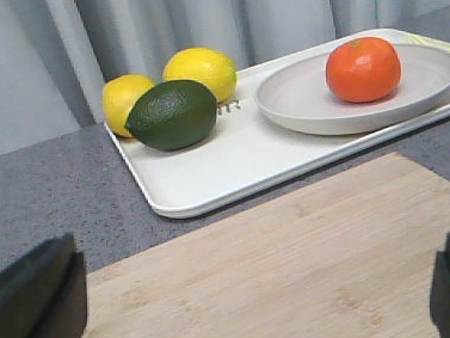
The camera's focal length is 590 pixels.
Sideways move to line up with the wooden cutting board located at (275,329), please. Right: 1.3 centimetres
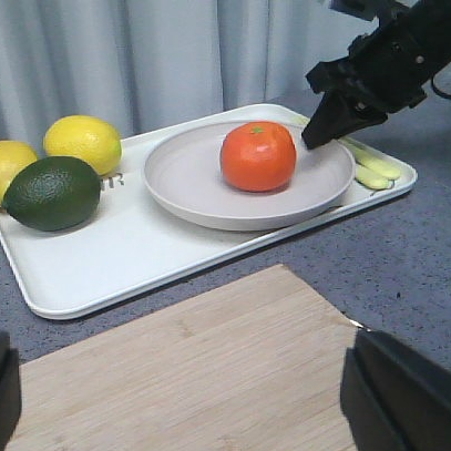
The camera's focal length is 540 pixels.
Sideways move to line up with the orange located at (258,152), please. Right: 7.8 centimetres
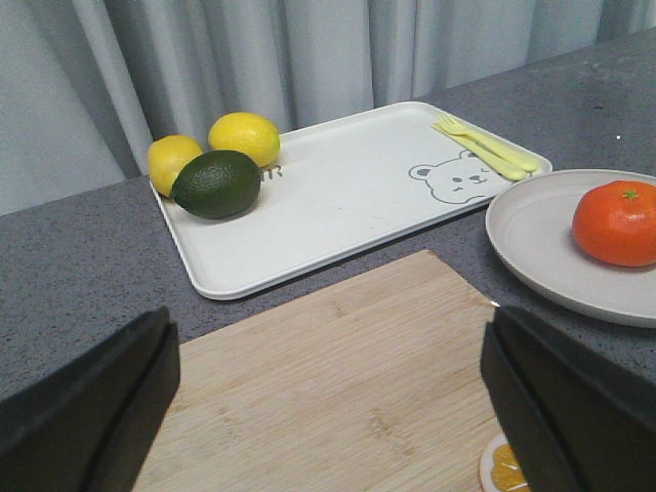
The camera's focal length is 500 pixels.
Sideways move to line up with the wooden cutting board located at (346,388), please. Right: 1.4 centimetres
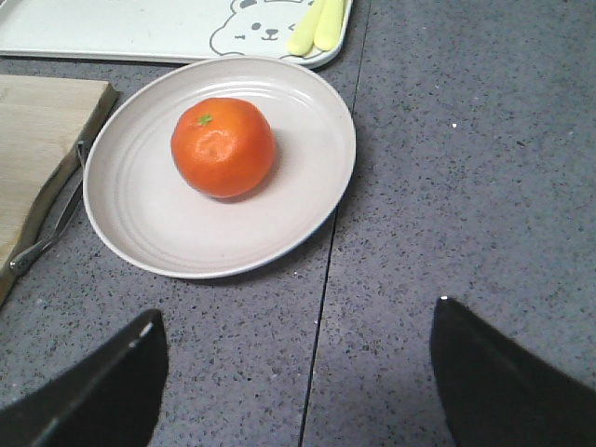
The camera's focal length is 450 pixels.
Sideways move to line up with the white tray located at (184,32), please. Left: 10.6 centimetres
